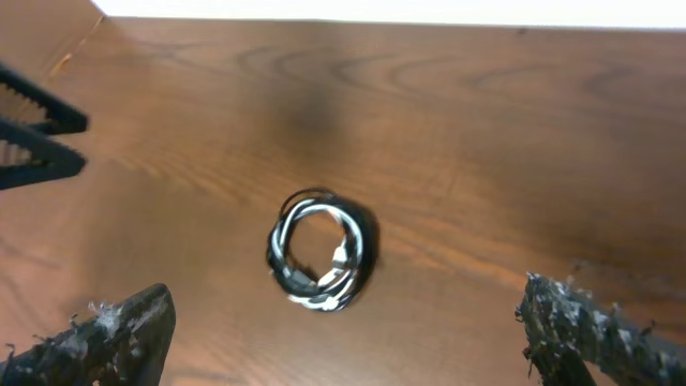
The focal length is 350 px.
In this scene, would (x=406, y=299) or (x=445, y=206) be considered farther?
(x=445, y=206)

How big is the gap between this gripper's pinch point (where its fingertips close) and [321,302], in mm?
283

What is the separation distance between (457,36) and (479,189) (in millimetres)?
238

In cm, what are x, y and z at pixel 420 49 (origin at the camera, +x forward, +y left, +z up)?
(49.5, -11.5, 20.2)

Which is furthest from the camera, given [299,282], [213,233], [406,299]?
[213,233]

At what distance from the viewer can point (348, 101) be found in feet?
1.617

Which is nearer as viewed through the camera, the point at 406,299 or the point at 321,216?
the point at 406,299

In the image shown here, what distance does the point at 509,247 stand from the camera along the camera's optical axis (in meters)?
0.345

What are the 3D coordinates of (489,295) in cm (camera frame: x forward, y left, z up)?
(33.2, -14.3, -9.9)

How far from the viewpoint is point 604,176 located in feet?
1.137

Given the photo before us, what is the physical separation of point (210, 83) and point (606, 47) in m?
0.579

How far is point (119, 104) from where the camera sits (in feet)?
2.191

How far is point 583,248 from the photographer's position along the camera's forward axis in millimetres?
325

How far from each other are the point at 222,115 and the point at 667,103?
56.9cm

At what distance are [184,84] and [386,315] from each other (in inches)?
21.22

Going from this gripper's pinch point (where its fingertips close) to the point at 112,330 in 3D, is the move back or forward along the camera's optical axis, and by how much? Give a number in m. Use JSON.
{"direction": "back", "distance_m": 0.023}

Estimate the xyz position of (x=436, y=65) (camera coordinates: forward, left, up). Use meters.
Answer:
(0.473, -0.132, 0.171)

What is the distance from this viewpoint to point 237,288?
416 mm

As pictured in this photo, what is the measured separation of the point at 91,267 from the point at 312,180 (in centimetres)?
35.4

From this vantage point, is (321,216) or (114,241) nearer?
(321,216)

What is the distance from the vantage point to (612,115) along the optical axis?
371 millimetres

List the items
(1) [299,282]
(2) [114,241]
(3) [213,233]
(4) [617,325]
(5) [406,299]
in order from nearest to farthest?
(4) [617,325] < (5) [406,299] < (1) [299,282] < (3) [213,233] < (2) [114,241]

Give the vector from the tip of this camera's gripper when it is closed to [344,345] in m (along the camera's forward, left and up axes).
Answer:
(0.257, -0.005, -0.121)

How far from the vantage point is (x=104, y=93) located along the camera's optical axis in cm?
70.2

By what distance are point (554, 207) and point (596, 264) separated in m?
0.063

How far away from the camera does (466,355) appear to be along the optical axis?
316 millimetres

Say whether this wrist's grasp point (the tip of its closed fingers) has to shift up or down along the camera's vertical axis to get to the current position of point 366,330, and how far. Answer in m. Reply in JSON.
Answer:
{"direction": "down", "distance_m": 0.106}
